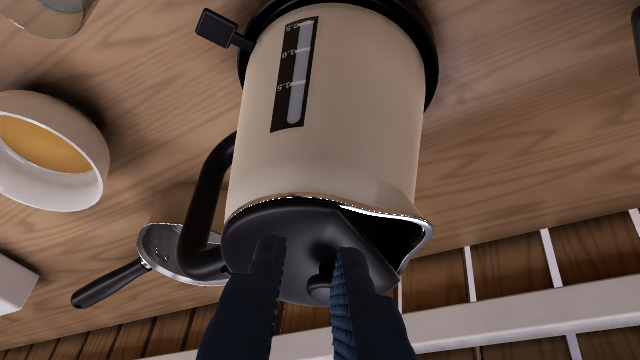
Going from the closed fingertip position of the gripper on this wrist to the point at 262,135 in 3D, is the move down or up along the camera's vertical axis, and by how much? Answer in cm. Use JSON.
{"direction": "up", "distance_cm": 6.6}

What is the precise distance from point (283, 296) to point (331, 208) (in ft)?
0.33

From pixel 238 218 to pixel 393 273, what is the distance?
0.342ft

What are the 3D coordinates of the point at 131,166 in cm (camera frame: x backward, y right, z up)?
(-59.0, -23.1, 1.7)

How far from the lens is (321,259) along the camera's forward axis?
0.29m

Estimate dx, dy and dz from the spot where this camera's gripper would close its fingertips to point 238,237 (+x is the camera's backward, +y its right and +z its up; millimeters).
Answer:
(-83, -44, 3)

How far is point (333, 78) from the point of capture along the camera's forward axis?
0.32 m

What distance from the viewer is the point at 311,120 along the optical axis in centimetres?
29.9

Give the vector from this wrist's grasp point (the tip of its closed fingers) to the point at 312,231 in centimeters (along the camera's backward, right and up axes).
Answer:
(-6.8, 0.1, 0.8)

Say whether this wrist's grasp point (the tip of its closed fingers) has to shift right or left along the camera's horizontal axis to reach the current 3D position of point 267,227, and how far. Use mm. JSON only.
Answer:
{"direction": "left", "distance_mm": 25}

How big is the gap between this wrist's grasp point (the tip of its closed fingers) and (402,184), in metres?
0.11

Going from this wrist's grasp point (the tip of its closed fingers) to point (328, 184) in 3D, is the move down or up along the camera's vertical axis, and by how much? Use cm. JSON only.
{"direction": "up", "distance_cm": 3.5}

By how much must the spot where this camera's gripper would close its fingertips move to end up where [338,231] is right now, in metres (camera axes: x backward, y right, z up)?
(-0.068, 0.015, 0.008)

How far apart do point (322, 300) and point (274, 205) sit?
0.221 ft

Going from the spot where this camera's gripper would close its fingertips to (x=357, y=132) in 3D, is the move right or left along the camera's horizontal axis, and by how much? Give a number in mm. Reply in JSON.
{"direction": "right", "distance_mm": 28}

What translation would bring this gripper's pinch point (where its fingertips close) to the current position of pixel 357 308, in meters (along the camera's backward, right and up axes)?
(0.058, 0.016, -0.002)

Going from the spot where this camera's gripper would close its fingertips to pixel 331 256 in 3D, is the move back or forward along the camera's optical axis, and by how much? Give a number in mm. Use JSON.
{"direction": "forward", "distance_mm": 83}

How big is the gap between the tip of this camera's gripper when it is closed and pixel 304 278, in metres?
0.11

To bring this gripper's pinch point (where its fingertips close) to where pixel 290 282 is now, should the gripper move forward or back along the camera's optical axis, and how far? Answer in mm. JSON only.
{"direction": "forward", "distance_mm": 109}

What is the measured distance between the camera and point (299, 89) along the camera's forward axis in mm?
317
